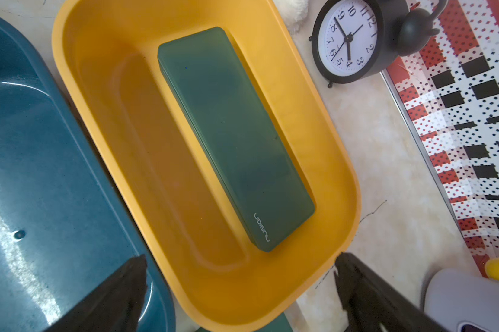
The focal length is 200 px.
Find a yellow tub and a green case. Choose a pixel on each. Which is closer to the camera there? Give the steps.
Yellow tub: at (234, 284), depth ≈ 16.8 cm
Green case: at (202, 68), depth ≈ 18.8 cm
Compare the depths: 16.8 < 18.8
Closer: yellow tub
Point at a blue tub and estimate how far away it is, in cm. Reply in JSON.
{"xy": [43, 233], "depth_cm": 15.7}
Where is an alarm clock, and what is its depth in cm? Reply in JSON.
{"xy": [367, 28], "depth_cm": 20.5}
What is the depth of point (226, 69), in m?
0.195
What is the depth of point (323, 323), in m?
0.222
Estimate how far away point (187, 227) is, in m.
0.187
